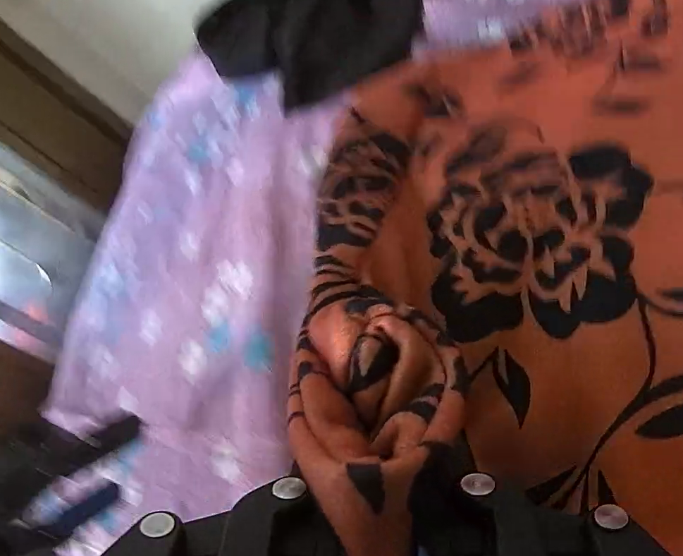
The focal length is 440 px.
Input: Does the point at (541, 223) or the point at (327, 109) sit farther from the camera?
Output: the point at (327, 109)
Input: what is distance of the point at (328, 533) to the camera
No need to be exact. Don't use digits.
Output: seventy-two millimetres
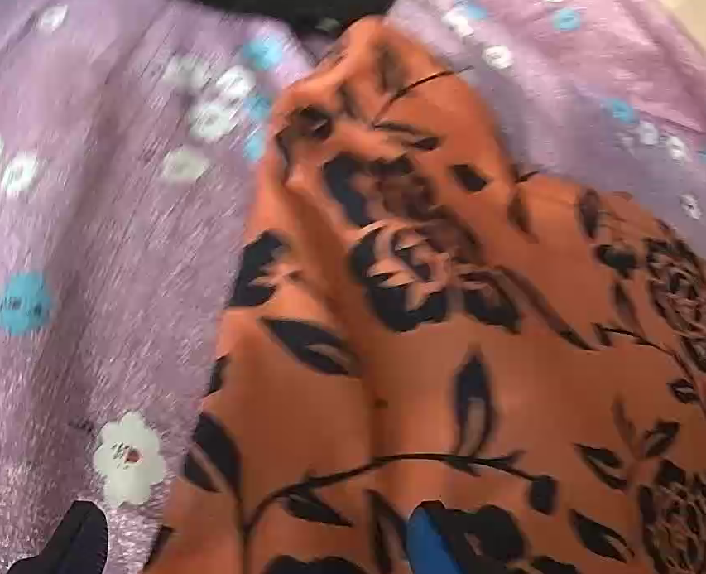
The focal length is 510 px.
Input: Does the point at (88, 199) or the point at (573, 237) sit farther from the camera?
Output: the point at (573, 237)
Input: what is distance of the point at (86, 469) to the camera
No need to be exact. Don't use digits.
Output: one hundred twenty-two millimetres
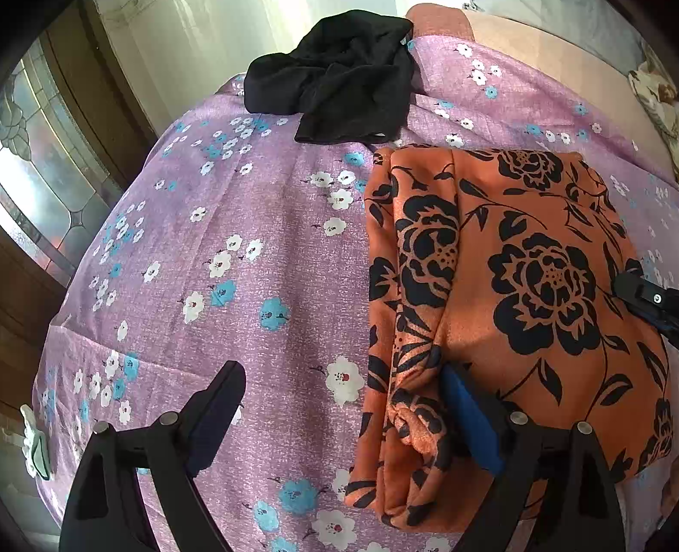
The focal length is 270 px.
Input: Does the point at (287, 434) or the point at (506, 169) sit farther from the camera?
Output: the point at (506, 169)
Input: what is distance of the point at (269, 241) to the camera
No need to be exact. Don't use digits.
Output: one hundred ninety-nine millimetres
